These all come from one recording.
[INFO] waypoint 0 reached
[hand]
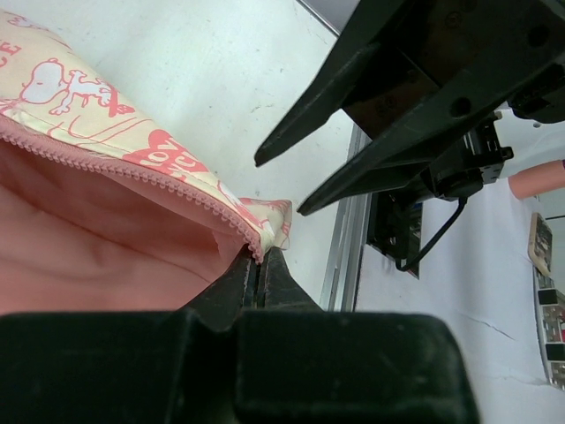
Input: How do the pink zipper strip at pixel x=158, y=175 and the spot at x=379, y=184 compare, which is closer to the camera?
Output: The nearer to the camera, of the pink zipper strip at pixel x=158, y=175 and the spot at x=379, y=184, is the pink zipper strip at pixel x=158, y=175.
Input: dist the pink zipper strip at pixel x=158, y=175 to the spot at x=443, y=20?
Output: Straight-line distance, the pink zipper strip at pixel x=158, y=175 to the spot at x=443, y=20: 0.138m.
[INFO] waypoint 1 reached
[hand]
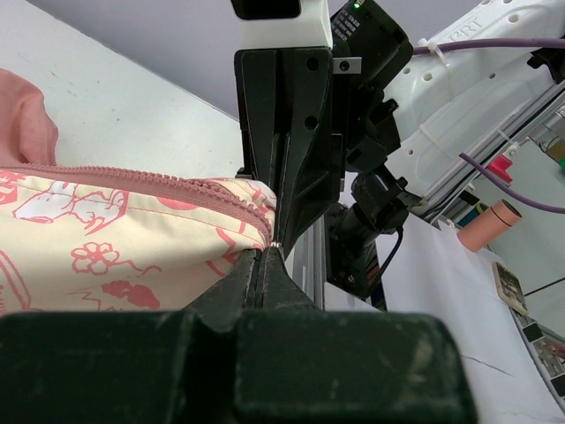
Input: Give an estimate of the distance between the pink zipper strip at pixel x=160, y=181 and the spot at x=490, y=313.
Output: The vector from the pink zipper strip at pixel x=160, y=181 to the spot at x=490, y=313 has a length of 0.750m.
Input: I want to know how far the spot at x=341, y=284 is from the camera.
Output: The range from the camera to the spot at x=341, y=284 is 0.490m.
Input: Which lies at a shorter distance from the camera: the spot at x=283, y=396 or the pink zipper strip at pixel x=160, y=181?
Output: Between the spot at x=283, y=396 and the pink zipper strip at pixel x=160, y=181, the lens is nearest to the spot at x=283, y=396.
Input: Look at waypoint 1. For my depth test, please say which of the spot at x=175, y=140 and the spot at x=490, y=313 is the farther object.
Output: In terms of distance to the camera, between the spot at x=175, y=140 and the spot at x=490, y=313 the larger belongs to the spot at x=490, y=313.
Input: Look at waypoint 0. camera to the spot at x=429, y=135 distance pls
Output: Measured from the camera, the spot at x=429, y=135 is 0.147m away.
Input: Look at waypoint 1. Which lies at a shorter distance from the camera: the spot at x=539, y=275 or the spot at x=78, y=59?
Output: Of the spot at x=78, y=59 and the spot at x=539, y=275, the one nearer the lens is the spot at x=78, y=59.
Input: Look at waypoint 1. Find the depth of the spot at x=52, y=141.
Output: Measured from the camera, the spot at x=52, y=141 is 0.374m away.
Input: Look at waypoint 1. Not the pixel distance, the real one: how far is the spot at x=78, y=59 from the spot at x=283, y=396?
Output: The distance from the spot at x=78, y=59 to the spot at x=283, y=396 is 0.649m.
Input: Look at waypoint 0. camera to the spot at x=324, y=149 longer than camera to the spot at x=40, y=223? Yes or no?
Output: yes
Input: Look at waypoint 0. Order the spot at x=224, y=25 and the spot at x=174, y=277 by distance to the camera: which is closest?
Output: In the comparison between the spot at x=224, y=25 and the spot at x=174, y=277, the closer to the camera is the spot at x=174, y=277.
